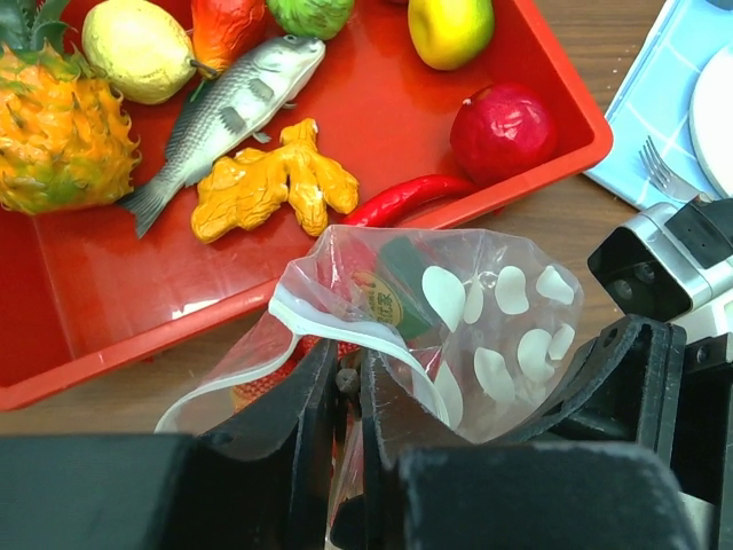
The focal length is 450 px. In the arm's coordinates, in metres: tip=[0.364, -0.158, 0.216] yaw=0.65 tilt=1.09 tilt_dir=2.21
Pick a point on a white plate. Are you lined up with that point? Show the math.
White plate: pixel (711, 105)
Spot straight below the gripper: (349, 352)
Gap right in the picture ≈ 0.314 m
Gap up in the picture ≈ 0.233 m
Picture right, in the arm's axes = (cos(yaw), sin(yaw)) = (cos(0.65), sin(0.65)) = (0.796, 0.605)
Picture up, in the arm's axes = (-sin(yaw), cos(yaw)) = (-0.605, 0.796)
Move = gap right · picture right + gap up · picture up = 0.314 · (0.796, 0.605) + 0.233 · (-0.605, 0.796) = (0.109, 0.375) m
Target = tip + move = (0.364, -0.158) + (0.109, 0.375) = (0.473, 0.217) m
Distance to move = √(0.109² + 0.375²) = 0.391 m
Lined up (within 0.02 m)? 0.391 ≥ 0.02, so no
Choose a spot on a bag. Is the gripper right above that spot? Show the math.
Bag: pixel (410, 277)
Spot straight below the gripper: (349, 352)
Gap right in the picture ≈ 0.024 m
Gap up in the picture ≈ 0.031 m
Picture right, in the arm's axes = (cos(yaw), sin(yaw)) = (cos(0.65), sin(0.65)) = (0.796, 0.605)
Picture up, in the arm's axes = (-sin(yaw), cos(yaw)) = (-0.605, 0.796)
Move = gap right · picture right + gap up · picture up = 0.024 · (0.796, 0.605) + 0.031 · (-0.605, 0.796) = (0.000, 0.039) m
Target = tip + move = (0.364, -0.158) + (0.000, 0.039) = (0.364, -0.119) m
Distance to move = √(0.000² + 0.039²) = 0.039 m
Lined up (within 0.02 m)? 0.039 ≥ 0.02, so no
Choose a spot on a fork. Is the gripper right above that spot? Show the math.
Fork: pixel (662, 177)
Spot straight below the gripper: (349, 352)
Gap right in the picture ≈ 0.265 m
Gap up in the picture ≈ 0.168 m
Picture right, in the arm's axes = (cos(yaw), sin(yaw)) = (cos(0.65), sin(0.65)) = (0.796, 0.605)
Picture up, in the arm's axes = (-sin(yaw), cos(yaw)) = (-0.605, 0.796)
Move = gap right · picture right + gap up · picture up = 0.265 · (0.796, 0.605) + 0.168 · (-0.605, 0.796) = (0.109, 0.294) m
Target = tip + move = (0.364, -0.158) + (0.109, 0.294) = (0.473, 0.136) m
Distance to move = √(0.109² + 0.294²) = 0.314 m
Lined up (within 0.02 m)? 0.314 ≥ 0.02, so no
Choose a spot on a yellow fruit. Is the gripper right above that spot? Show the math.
Yellow fruit: pixel (451, 31)
Spot straight below the gripper: (349, 352)
Gap right in the picture ≈ 0.073 m
Gap up in the picture ≈ 0.256 m
Picture right, in the arm's axes = (cos(yaw), sin(yaw)) = (cos(0.65), sin(0.65)) = (0.796, 0.605)
Picture up, in the arm's axes = (-sin(yaw), cos(yaw)) = (-0.605, 0.796)
Move = gap right · picture right + gap up · picture up = 0.073 · (0.796, 0.605) + 0.256 · (-0.605, 0.796) = (-0.097, 0.248) m
Target = tip + move = (0.364, -0.158) + (-0.097, 0.248) = (0.267, 0.090) m
Distance to move = √((-0.097)² + 0.248²) = 0.266 m
Lined up (within 0.02 m)? 0.266 ≥ 0.02, so no
